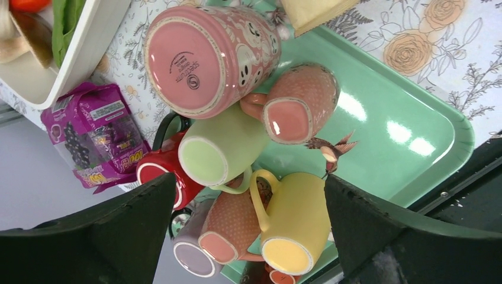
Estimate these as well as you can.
Question: Moving forward 4.6 centimeters along where it's aimed, does the hand stay short of the mint-green plastic tray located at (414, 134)?
(1) No
(2) Yes
Answer: 2

Question: Teleop check — nudging the hand 20 centimeters forward, would it still be short of the pink mug located at (293, 110)?
(1) No
(2) Yes
Answer: 1

Question: gripper to the mint-green plastic tray: go left or go right?
(1) right
(2) left
Answer: 1

Question: Does the pink ghost-patterned cup located at (213, 44) lie on the left-hand or right-hand side of the gripper?
(1) left
(2) right
Answer: 1

Question: For alignment with the pink mug located at (293, 110), what lateral step should the arm take?
(1) 3.6 centimeters to the right
(2) 3.6 centimeters to the left
Answer: 1

